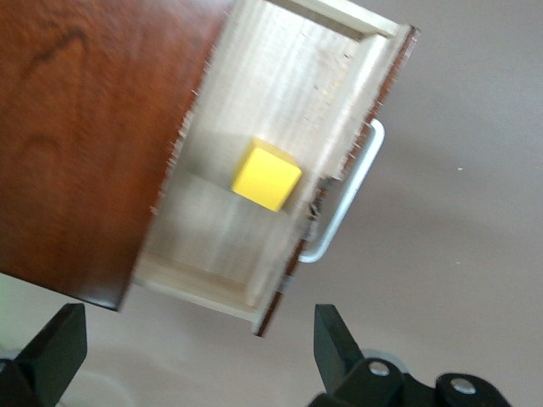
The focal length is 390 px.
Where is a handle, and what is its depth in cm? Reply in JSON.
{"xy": [350, 186], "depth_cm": 39.4}
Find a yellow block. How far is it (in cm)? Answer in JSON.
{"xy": [268, 172], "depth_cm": 36.3}
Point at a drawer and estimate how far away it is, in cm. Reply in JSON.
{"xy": [304, 67], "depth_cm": 38.3}
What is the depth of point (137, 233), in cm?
33.9
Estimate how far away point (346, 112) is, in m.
0.360
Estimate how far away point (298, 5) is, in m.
0.363
